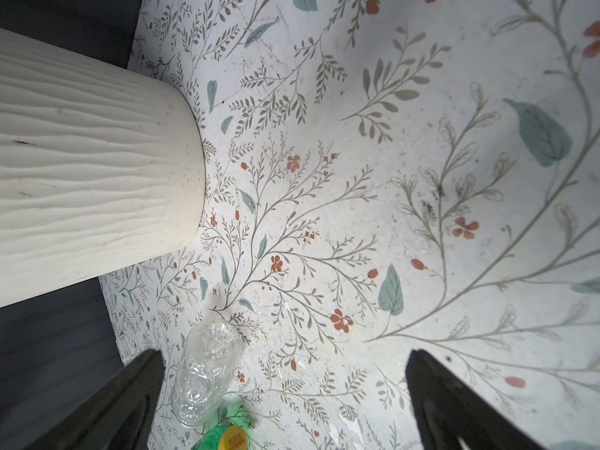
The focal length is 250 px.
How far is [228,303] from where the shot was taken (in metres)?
0.302

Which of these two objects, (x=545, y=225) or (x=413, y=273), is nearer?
(x=545, y=225)

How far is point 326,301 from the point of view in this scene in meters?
0.212

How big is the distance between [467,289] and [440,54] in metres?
0.122

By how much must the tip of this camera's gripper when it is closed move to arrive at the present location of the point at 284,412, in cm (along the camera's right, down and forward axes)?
(-1.1, 13.5, 17.3)

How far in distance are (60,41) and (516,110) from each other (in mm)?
559

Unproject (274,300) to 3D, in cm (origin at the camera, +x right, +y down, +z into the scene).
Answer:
(-2.6, 7.0, 25.1)

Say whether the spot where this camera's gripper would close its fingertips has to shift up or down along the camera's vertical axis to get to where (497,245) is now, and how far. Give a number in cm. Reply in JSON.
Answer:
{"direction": "up", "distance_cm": 3.9}

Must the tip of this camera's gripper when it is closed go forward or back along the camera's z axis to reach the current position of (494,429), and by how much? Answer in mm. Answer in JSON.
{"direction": "back", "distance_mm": 28}

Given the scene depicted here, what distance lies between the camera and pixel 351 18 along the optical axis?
0.164 metres

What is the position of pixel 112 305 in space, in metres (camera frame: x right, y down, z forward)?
(-0.499, 0.201, 0.647)

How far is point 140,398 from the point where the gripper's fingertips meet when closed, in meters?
0.046

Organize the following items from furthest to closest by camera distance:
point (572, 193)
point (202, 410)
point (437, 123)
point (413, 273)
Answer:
1. point (202, 410)
2. point (413, 273)
3. point (437, 123)
4. point (572, 193)

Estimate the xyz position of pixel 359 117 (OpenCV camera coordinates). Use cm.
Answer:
(3.9, -6.8, 17.1)

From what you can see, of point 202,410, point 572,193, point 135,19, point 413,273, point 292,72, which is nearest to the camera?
point 572,193

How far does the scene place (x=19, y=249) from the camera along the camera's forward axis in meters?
0.179

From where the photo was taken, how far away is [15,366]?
1.891ft

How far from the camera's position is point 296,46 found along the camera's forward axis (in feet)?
0.630

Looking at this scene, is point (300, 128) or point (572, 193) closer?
point (572, 193)

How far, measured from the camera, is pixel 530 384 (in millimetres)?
138

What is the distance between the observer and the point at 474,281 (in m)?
0.146

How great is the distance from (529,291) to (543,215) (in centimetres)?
3.6

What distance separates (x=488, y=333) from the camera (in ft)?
0.479

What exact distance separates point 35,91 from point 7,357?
759 mm

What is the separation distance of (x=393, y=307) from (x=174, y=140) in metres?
0.255

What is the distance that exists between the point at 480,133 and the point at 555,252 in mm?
63

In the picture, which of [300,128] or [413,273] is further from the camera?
[300,128]
